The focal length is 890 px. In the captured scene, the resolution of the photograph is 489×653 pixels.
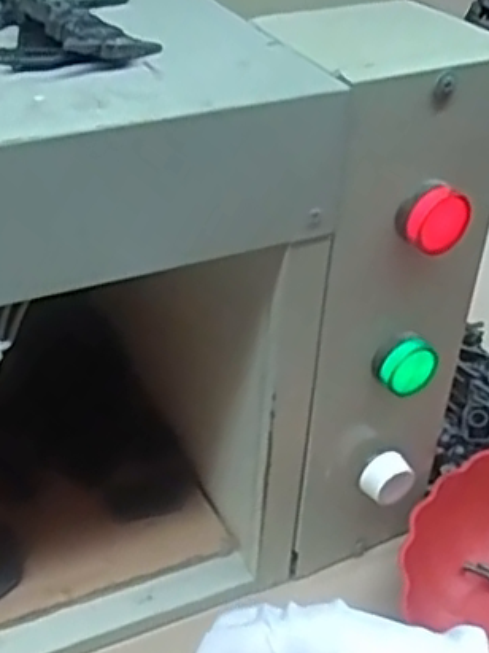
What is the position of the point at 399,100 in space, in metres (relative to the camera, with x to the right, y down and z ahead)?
(0.058, -0.085, 0.342)

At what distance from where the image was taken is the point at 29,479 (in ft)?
1.656

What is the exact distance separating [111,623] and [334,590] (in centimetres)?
12.6

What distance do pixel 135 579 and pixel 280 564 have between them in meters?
0.080

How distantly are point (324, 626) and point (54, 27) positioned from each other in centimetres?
24.3

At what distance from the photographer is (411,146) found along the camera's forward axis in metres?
0.359

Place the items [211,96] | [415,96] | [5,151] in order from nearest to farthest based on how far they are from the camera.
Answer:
1. [5,151]
2. [211,96]
3. [415,96]

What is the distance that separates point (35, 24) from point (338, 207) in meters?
0.137

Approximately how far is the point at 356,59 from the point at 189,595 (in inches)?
10.91

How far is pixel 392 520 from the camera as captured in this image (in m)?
0.509

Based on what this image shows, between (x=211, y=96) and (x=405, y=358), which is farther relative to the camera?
(x=405, y=358)

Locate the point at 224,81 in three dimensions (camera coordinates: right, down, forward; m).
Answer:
(-0.007, -0.088, 0.323)

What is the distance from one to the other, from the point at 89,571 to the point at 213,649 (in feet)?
0.514

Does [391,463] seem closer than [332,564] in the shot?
Yes

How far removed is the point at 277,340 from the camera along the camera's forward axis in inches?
15.26

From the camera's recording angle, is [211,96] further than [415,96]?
No

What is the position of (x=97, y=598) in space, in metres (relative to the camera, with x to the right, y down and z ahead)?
(-0.076, 0.141, 0.456)

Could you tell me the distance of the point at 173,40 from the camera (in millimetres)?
359

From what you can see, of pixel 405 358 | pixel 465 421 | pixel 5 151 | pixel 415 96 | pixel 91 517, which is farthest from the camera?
pixel 465 421

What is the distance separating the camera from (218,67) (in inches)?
13.30

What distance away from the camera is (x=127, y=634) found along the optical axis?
44.2cm

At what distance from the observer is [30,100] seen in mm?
305

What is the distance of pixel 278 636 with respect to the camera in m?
0.317
